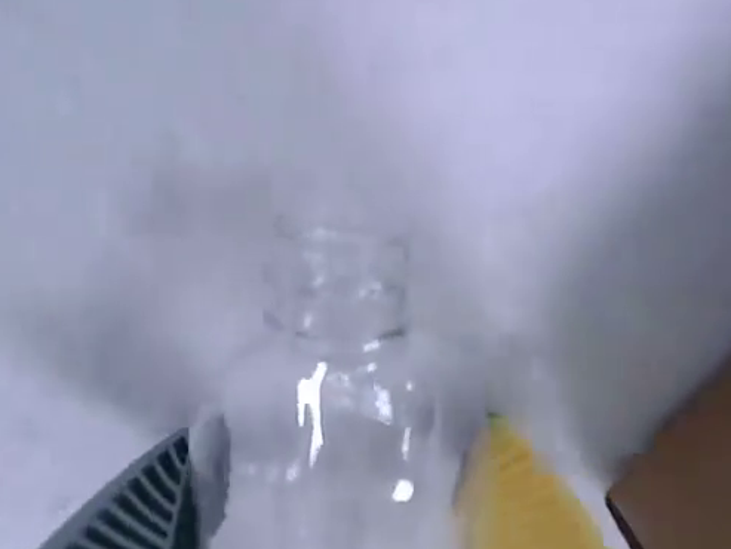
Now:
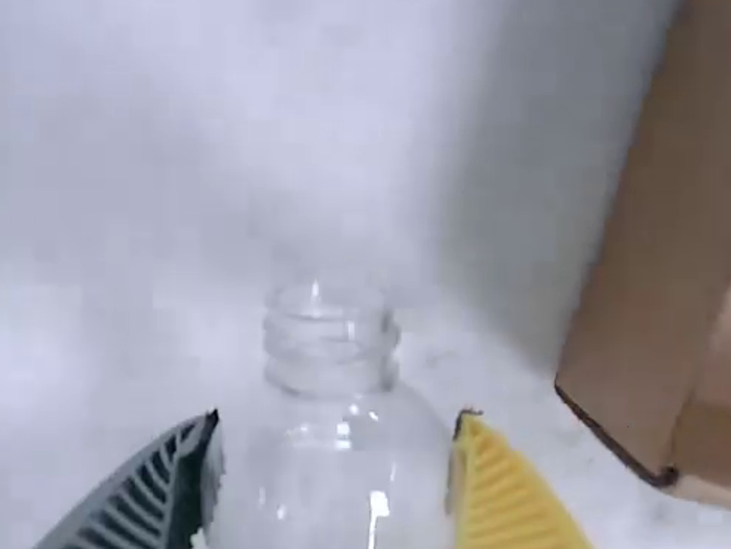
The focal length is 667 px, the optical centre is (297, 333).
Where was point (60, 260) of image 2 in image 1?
[102, 25]
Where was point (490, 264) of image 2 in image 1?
[662, 276]
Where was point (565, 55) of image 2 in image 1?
out of view
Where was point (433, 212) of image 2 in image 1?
[636, 181]
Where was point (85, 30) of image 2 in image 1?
out of view
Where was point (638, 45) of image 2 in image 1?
out of view
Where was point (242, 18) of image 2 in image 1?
out of view
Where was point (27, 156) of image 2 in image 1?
out of view
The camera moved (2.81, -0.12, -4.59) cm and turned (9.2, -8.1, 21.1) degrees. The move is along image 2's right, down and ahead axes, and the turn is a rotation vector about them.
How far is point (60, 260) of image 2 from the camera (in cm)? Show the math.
Match in image 1: (102, 25)
Lens distortion: small
With the camera's turn undone = (102, 25) rotated by (-9.2, 8.1, -21.1) degrees = (136, 219)
Disparity in x = 136 - 60 = 76 px
Pixels from centre = 136 - 297 = -161 px
Depth = (focal length * move right - pixels from centre * move ahead) / disparity = (667 * 2.81 - (-161) * (-4.59)) / 76 = (1874.27 - 738.99) / 76 = 1135.28 / 76 = 14.9 cm
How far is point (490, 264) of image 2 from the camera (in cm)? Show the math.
Match in image 1: (662, 276)
Lens distortion: small
With the camera's turn undone = (662, 276) rotated by (-9.2, 8.1, -21.1) degrees = (756, 226)
Disparity in x = 756 - 490 = 266 px
Pixels from centre = 756 - 297 = 459 px
Depth = (focal length * move right - pixels from centre * move ahead) / disparity = (667 * 2.81 - 459 * (-4.59)) / 266 = (1874.27 - (-2106.81)) / 266 = 3981.08 / 266 = 15.0 cm
